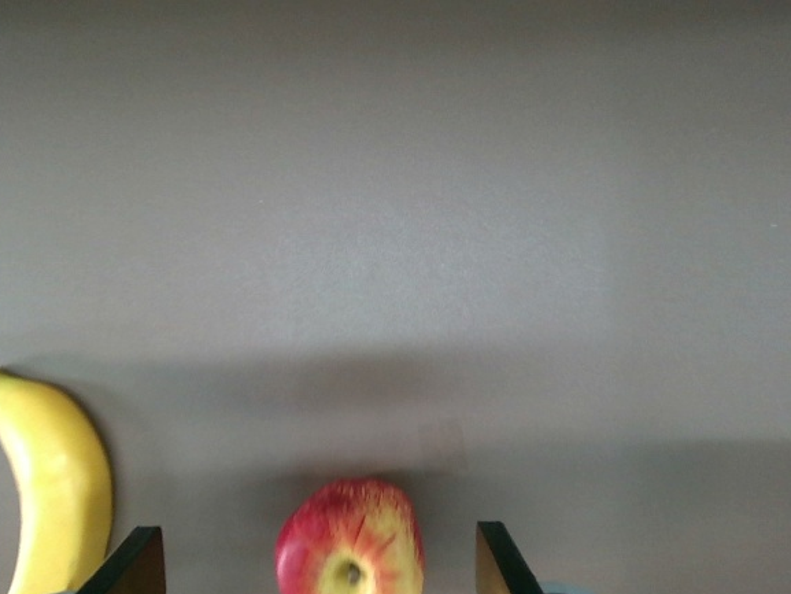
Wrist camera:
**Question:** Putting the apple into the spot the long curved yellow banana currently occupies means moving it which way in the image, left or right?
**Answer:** left

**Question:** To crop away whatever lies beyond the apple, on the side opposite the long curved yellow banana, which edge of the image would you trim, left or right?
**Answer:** right

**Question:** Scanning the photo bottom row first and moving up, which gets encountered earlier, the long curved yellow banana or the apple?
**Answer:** the apple

